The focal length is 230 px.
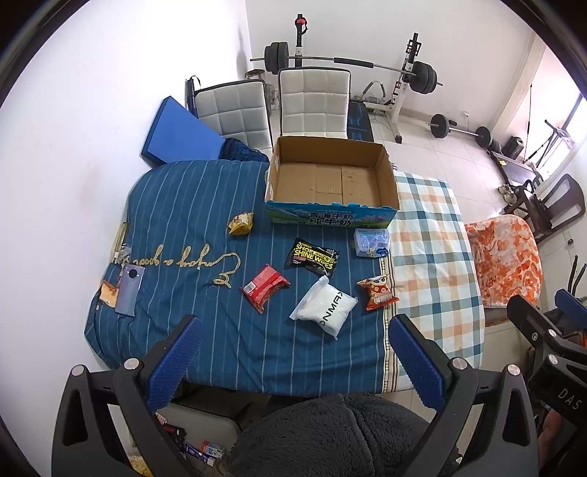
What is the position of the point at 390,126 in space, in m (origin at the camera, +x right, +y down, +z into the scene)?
(0.917, -1.186, 1.825)

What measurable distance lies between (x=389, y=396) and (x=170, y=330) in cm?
108.6

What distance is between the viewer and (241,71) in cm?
138.4

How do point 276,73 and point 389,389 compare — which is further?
point 276,73

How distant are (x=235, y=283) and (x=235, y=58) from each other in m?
1.680

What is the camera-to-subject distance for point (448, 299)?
0.482 m

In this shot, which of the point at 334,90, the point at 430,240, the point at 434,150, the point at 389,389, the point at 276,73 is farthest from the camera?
the point at 434,150

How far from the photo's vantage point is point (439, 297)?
1.599 feet

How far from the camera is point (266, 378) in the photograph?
422 mm

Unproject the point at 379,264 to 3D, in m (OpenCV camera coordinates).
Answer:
(0.209, 0.041, 0.536)

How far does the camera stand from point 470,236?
2.245ft

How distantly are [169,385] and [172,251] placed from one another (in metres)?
0.541

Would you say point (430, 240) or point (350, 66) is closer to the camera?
point (430, 240)

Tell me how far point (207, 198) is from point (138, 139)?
0.373 meters

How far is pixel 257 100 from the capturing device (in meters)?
0.887

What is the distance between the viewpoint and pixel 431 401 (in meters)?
0.061

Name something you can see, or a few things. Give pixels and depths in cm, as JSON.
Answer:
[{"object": "red pack", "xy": [265, 287], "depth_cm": 49.0}, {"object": "phone", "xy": [129, 290], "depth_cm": 47.5}, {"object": "white pack", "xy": [325, 306], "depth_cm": 44.7}, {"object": "yellow snack bag", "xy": [241, 223], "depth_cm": 53.4}, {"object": "empty open cardboard box", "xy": [332, 180], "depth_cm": 64.4}, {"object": "pale blue pack", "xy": [371, 242], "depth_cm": 53.2}]

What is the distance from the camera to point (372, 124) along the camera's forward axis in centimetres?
183.3
